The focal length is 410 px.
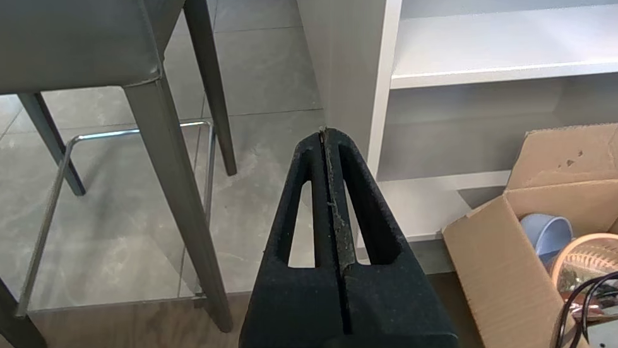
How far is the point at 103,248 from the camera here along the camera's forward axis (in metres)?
0.948

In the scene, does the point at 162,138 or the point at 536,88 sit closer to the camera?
the point at 162,138

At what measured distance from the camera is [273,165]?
3.775 feet

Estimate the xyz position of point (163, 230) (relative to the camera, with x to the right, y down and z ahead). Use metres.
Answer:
(-0.358, 0.137, 0.987)

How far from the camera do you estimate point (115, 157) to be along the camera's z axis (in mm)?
1174

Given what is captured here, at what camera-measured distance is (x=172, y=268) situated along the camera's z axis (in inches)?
35.76

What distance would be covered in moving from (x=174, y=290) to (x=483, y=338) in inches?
23.63

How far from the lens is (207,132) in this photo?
1.255 metres

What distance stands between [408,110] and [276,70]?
2.069 feet

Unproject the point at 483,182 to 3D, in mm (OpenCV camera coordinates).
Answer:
(382, 19, 913)

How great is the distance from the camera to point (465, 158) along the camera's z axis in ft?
3.177

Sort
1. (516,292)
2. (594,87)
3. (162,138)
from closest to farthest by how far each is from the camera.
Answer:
(162,138)
(516,292)
(594,87)

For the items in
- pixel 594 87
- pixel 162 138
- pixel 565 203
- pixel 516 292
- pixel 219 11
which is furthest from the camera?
pixel 219 11

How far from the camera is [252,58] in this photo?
1588mm

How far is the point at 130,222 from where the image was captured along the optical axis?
3.294 feet

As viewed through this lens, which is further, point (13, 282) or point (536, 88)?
point (536, 88)

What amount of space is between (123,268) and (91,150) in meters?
0.471

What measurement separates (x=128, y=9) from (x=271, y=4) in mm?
1722

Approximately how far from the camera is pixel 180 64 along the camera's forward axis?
155.5 cm

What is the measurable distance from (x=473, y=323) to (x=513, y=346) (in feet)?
0.719

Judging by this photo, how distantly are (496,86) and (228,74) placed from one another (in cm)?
91.2

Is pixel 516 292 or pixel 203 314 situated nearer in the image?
pixel 516 292

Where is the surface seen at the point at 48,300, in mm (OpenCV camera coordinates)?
(-558, 272, 853)
